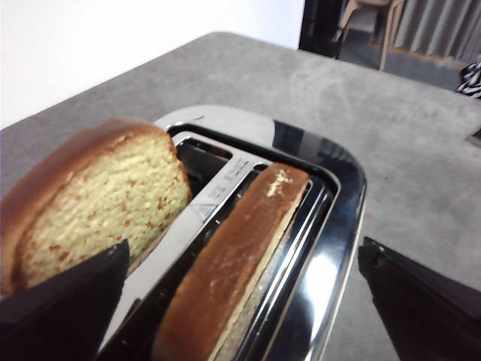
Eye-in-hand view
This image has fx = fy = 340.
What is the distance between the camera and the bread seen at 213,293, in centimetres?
I'd say 10.6 cm.
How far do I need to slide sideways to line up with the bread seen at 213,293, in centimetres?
It comes to 1.0 cm left.
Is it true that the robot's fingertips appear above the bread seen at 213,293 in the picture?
Yes.
